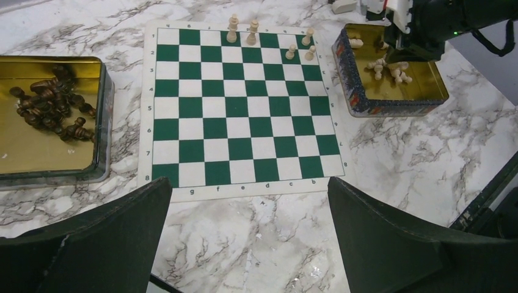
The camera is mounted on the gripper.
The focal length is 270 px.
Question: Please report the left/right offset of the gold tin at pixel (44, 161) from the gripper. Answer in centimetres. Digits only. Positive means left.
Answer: 29

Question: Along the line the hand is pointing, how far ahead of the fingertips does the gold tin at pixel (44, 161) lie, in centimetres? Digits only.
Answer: 14

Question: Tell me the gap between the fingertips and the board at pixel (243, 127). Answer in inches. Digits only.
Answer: 11

